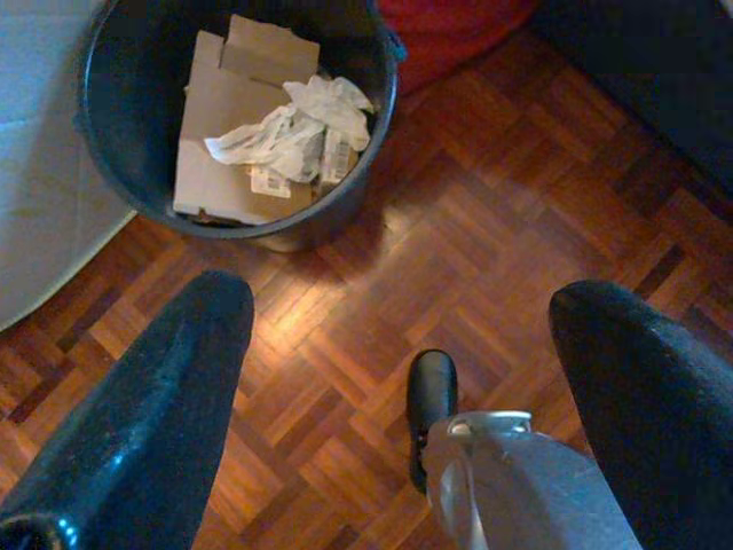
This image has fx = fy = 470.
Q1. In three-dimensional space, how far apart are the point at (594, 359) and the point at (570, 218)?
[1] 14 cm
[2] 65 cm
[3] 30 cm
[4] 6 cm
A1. 2

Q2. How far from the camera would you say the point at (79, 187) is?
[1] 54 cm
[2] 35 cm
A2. 1

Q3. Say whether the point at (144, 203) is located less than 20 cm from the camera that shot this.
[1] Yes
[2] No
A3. 2

